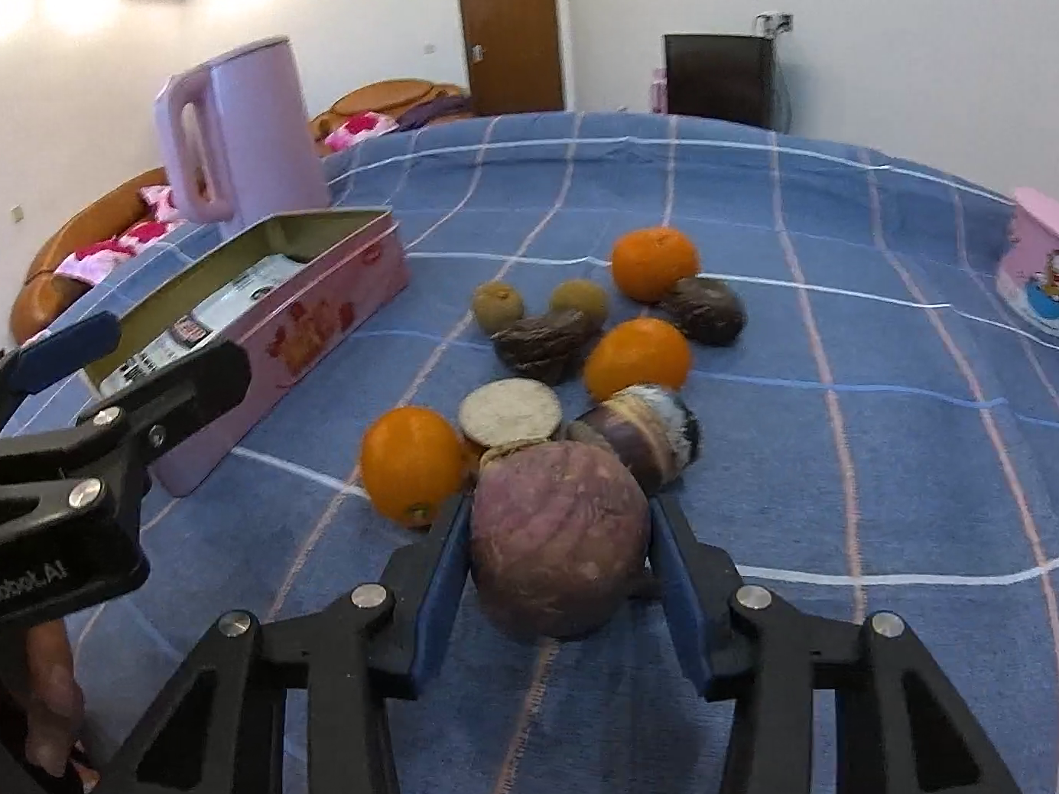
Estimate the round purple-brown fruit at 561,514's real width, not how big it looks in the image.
4.0 centimeters
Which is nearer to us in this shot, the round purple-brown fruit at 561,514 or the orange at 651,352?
the round purple-brown fruit
